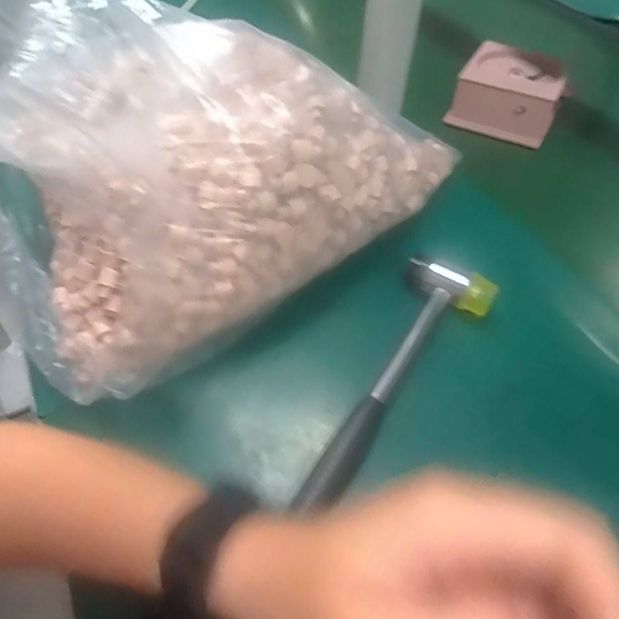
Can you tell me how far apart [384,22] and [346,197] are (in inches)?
9.05

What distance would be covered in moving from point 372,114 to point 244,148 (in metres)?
0.161

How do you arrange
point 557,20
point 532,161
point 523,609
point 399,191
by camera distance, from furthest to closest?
point 532,161, point 557,20, point 399,191, point 523,609

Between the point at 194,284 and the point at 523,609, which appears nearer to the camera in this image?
the point at 523,609

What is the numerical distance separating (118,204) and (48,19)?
5.24 inches

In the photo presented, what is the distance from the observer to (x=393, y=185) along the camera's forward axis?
0.429m

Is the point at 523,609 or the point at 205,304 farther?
the point at 205,304

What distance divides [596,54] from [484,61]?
1.037 feet

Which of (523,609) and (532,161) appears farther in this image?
(532,161)

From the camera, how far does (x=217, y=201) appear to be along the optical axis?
0.333 m

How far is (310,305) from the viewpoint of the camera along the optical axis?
0.417m

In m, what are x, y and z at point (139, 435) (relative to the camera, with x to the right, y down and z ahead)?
(-0.129, 0.095, 0.369)

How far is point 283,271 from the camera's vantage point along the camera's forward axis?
37.5cm

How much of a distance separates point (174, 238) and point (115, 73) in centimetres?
11.0

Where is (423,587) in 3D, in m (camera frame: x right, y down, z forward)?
(0.032, 0.079, 0.146)

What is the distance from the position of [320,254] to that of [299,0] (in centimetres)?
191.5

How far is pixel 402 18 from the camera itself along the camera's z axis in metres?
0.493

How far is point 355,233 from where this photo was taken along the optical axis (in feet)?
1.323

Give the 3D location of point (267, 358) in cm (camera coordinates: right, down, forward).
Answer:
(-3.5, 4.0, 40.2)

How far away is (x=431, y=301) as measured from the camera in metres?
0.400

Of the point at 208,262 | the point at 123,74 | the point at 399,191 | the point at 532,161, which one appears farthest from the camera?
the point at 532,161

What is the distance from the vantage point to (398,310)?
1.447ft

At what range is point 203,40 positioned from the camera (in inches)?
13.86
